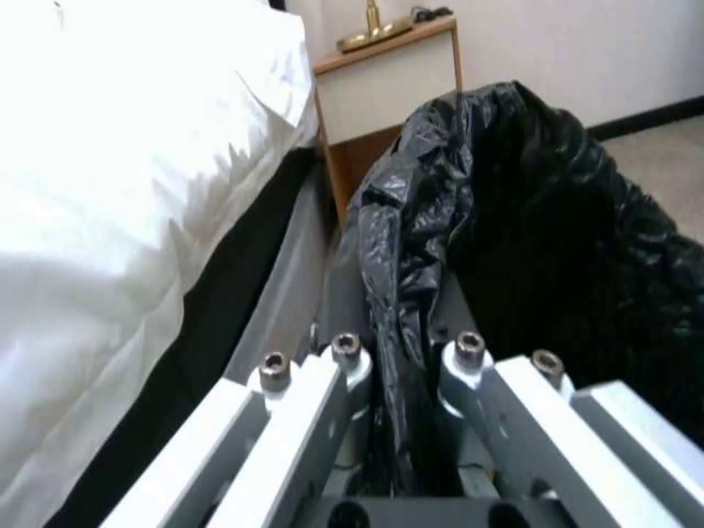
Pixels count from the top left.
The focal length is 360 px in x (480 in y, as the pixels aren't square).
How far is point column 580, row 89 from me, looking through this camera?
47.6 inches
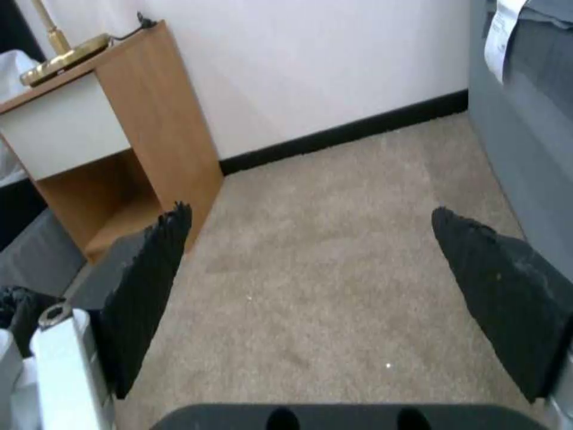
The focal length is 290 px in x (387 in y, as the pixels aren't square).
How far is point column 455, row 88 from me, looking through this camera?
32.5 inches
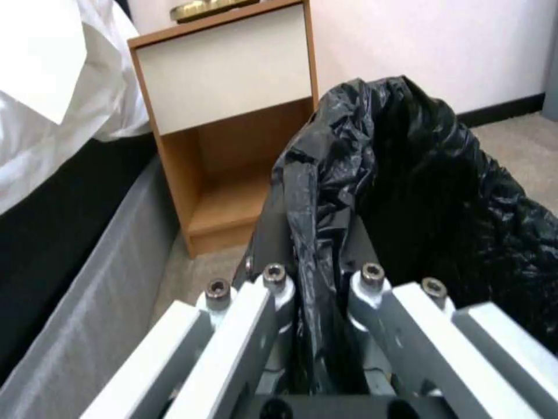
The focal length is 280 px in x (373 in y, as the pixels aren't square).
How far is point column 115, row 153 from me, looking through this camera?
26.4 inches
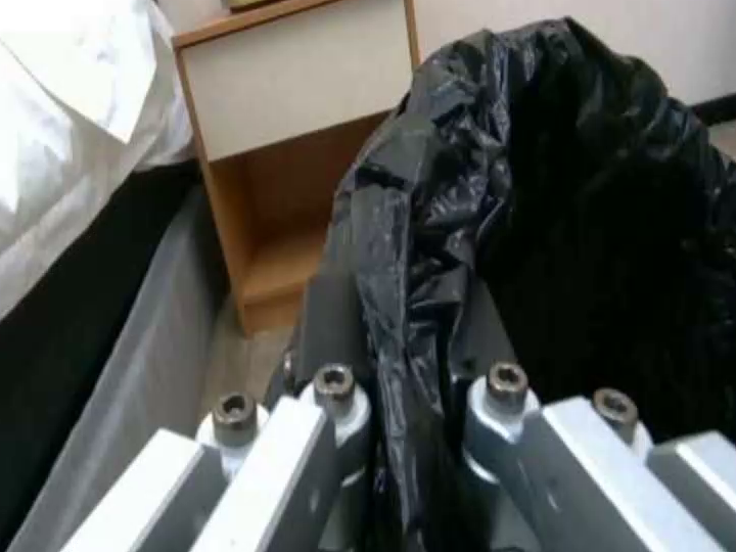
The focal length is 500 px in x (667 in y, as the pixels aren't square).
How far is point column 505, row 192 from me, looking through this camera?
5.5 inches
